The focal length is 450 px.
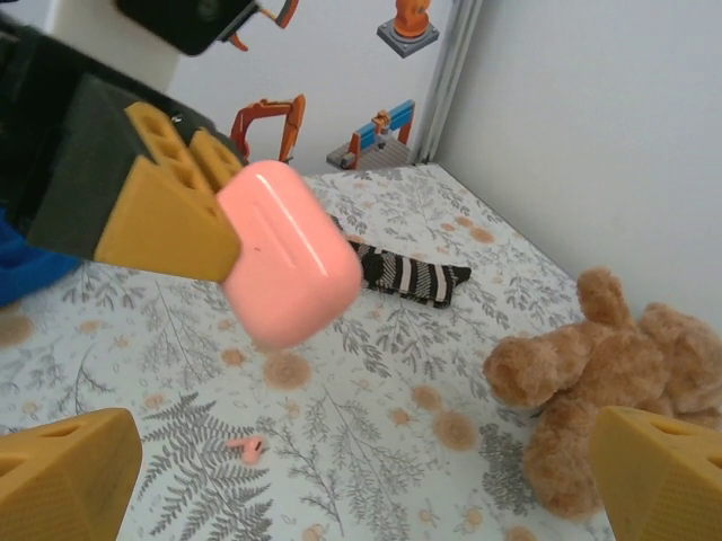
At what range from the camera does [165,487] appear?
343mm

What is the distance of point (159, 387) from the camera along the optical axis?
407mm

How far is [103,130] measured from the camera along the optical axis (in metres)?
0.135

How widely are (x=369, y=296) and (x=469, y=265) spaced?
17.5 centimetres

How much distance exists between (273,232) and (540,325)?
1.661 ft

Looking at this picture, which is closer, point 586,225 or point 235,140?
point 586,225

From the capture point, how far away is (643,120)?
1.903 ft

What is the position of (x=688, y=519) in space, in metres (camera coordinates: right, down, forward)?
(0.050, 0.038, 0.068)

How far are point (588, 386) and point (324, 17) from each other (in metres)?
0.625

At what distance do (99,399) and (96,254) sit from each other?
0.318m

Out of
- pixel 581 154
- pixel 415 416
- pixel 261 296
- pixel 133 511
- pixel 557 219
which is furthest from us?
pixel 557 219

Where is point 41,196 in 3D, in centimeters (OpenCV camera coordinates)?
(-11.3, -2.6, 15.5)

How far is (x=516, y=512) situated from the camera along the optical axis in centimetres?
37.6

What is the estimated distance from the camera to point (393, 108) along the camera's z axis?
0.848 metres

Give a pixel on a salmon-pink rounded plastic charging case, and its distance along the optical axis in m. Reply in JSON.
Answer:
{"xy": [288, 254], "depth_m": 0.136}

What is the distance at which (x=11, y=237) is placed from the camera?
1.590 feet

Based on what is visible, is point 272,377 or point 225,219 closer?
point 225,219

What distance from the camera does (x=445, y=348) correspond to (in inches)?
19.96

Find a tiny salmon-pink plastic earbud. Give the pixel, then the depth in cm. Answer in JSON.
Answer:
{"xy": [248, 446], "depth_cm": 36.8}
